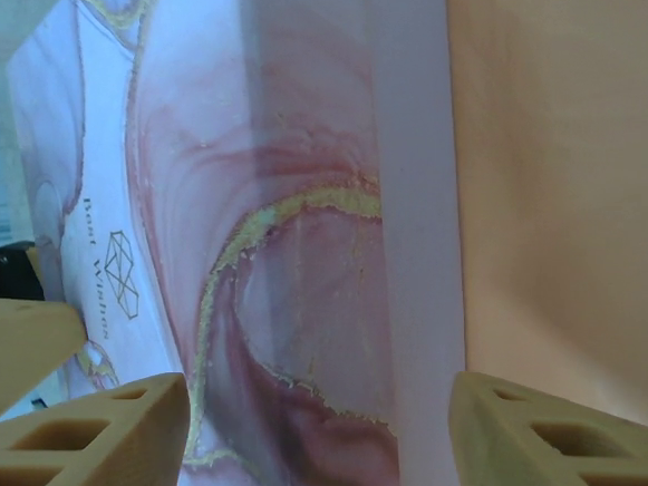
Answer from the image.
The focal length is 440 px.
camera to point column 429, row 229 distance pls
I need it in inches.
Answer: The camera is 4.3 inches from point column 429, row 229.
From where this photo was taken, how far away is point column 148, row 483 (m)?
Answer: Somewhere near 0.075 metres.
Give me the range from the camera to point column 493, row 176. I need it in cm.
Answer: Estimated at 11.3 centimetres.
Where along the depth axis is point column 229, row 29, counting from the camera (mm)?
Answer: Roughly 82 millimetres from the viewpoint.
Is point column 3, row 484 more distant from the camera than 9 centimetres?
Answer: No
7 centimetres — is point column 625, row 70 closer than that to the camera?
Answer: No
